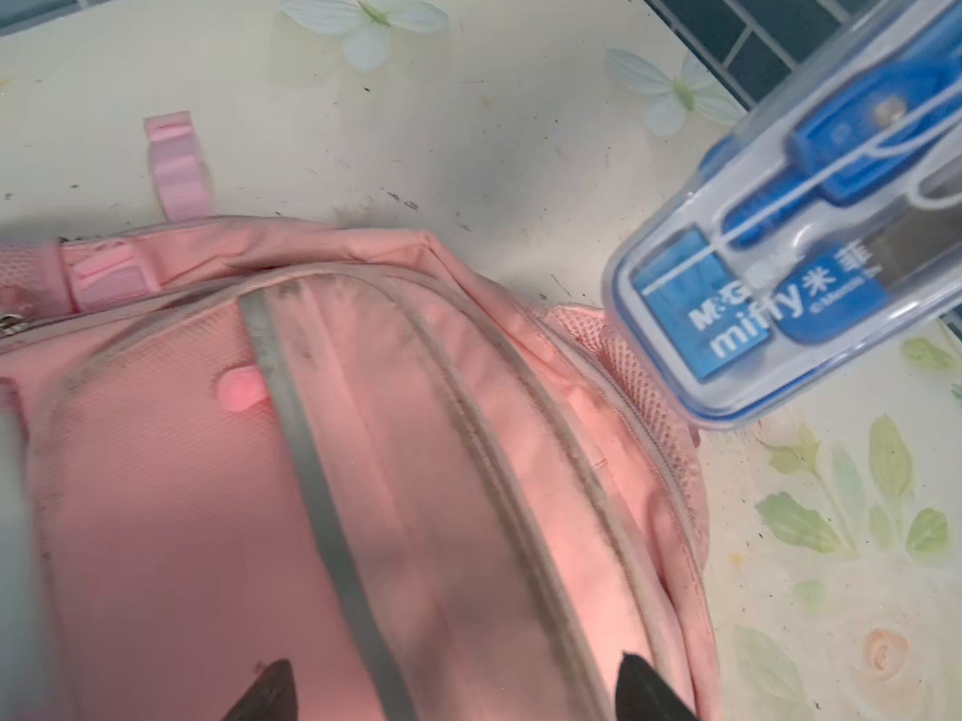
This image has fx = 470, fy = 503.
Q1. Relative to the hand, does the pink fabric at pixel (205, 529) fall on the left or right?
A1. left

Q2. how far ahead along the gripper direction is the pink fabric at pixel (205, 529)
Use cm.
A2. roughly 6.3 cm

